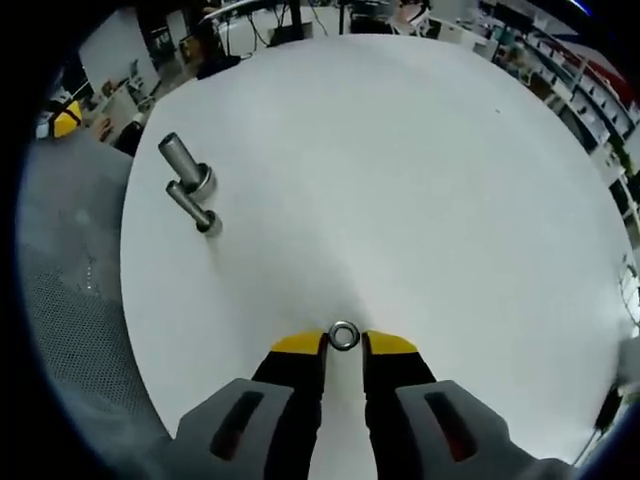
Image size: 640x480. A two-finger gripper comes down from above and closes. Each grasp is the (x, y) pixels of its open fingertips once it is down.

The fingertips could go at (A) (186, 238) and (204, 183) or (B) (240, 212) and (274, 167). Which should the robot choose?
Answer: A

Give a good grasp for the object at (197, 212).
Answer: [[179, 232], [209, 187]]

